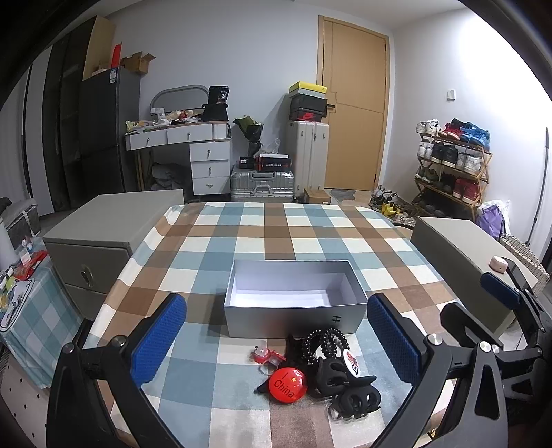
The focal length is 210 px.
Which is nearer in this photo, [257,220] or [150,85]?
[257,220]

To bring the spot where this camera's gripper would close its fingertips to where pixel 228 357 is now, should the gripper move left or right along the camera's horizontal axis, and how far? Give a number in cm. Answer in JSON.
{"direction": "left", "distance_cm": 6.1}

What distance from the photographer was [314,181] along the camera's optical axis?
1.788 meters

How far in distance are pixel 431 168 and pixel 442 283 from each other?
62.62 inches

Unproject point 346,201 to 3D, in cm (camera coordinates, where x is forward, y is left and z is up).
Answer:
(206.4, -70.8, 35.2)

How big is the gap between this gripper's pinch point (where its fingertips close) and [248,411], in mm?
165

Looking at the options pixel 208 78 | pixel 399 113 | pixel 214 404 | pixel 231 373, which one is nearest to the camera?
pixel 214 404

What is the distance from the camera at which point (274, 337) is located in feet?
0.865

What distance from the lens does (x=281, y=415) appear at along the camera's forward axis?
6.64 inches

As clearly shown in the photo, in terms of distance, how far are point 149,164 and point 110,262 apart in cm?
186.8

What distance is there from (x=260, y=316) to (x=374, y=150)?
2565 millimetres

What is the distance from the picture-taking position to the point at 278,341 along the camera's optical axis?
26.2cm

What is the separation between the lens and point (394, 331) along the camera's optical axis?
0.245ft

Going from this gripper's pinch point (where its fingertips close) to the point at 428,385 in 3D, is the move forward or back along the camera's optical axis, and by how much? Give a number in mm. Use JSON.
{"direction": "back", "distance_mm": 90}

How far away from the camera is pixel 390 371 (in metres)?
0.209

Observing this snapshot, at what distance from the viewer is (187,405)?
0.166m

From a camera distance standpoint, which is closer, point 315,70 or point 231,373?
point 231,373

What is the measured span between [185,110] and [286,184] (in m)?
1.172

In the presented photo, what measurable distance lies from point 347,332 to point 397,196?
2.271 metres

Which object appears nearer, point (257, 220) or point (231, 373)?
point (231, 373)

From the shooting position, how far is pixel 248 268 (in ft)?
1.059

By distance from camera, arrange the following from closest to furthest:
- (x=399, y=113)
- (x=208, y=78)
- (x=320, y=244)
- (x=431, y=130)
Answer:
(x=320, y=244) → (x=431, y=130) → (x=208, y=78) → (x=399, y=113)

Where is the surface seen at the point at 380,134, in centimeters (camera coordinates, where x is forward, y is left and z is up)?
(210.9, -124.4, 121.2)

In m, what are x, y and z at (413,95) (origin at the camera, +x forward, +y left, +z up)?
(1.525, -1.452, 1.480)

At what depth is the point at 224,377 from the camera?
0.207 metres

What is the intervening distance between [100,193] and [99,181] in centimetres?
11.8

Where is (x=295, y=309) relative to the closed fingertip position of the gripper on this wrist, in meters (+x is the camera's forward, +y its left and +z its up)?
(0.107, -0.023, -0.051)
